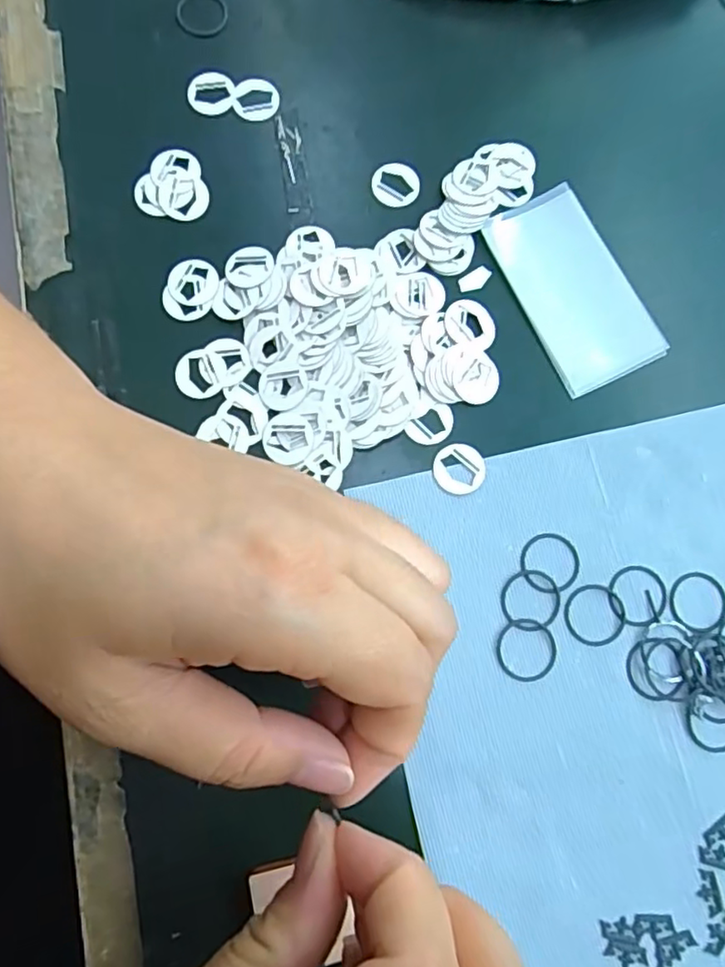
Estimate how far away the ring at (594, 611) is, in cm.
21.7
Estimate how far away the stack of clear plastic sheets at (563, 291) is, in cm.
23.9
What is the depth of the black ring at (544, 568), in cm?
21.9
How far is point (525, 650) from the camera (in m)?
0.21
